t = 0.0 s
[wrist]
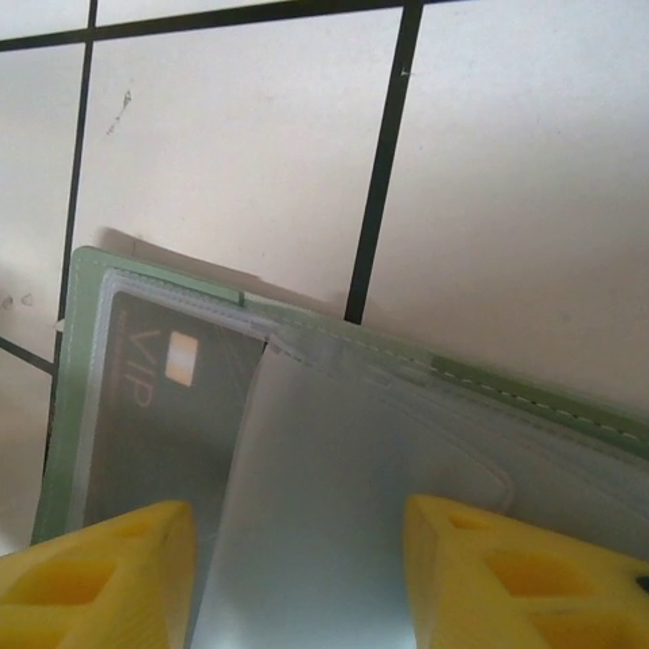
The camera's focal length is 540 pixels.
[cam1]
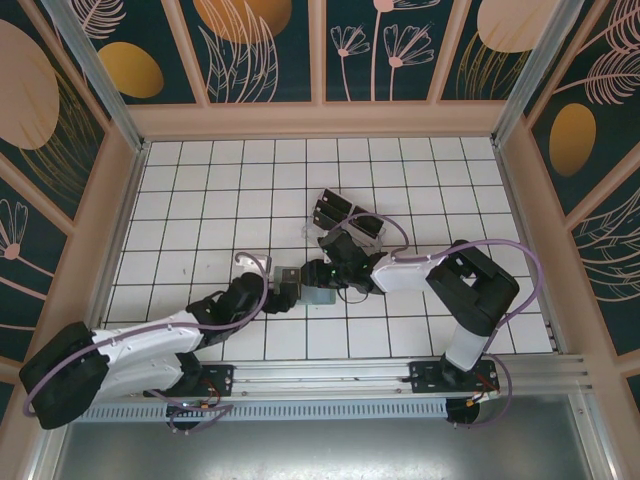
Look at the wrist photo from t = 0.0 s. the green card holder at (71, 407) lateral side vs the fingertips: Left
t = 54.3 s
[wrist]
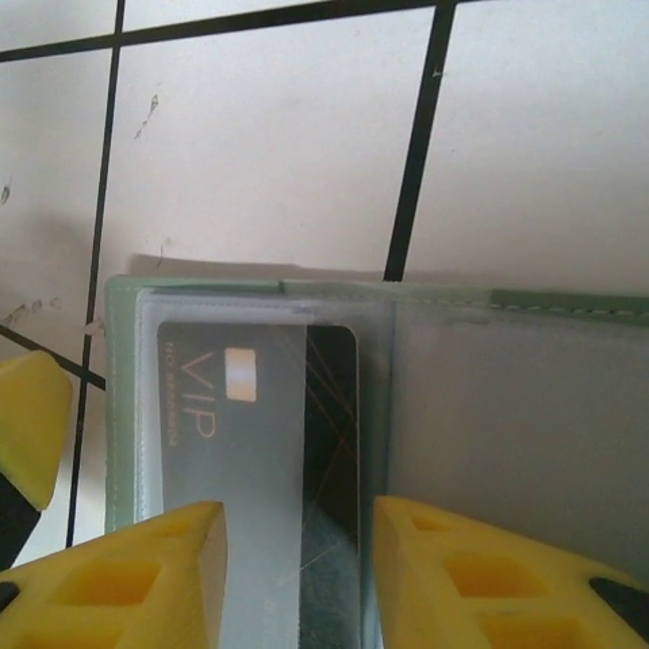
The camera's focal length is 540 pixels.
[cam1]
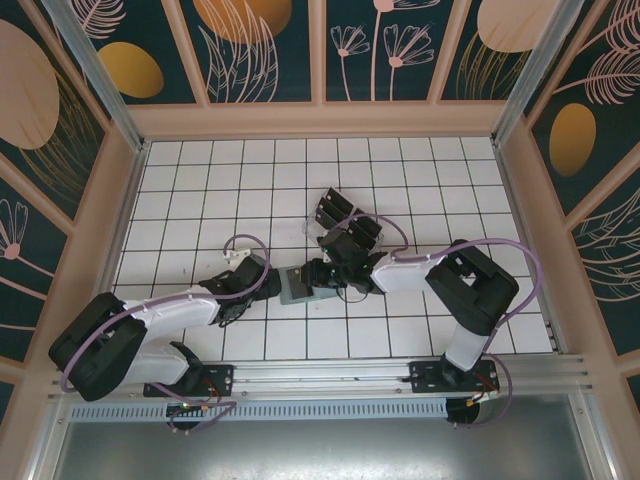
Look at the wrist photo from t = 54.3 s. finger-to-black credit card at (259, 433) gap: 0.026m
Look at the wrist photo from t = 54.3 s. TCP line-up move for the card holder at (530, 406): 0.038m right, 0.022m up
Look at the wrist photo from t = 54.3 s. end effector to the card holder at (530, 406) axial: 0.005m
